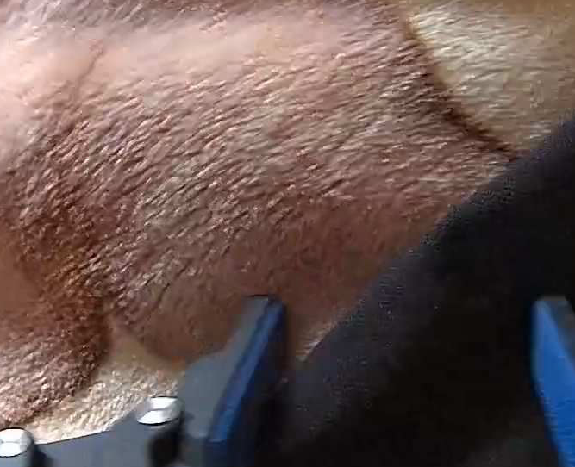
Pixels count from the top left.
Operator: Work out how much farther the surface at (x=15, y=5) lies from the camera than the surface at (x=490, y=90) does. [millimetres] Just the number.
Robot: 39
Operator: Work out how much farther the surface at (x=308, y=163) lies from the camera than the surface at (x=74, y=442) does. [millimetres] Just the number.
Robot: 37
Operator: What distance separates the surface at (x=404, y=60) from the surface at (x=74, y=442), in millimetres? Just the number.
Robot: 109
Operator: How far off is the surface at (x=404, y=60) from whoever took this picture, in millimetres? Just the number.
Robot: 120
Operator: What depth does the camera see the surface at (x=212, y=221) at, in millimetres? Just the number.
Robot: 120
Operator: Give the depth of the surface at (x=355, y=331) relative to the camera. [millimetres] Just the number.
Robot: 110
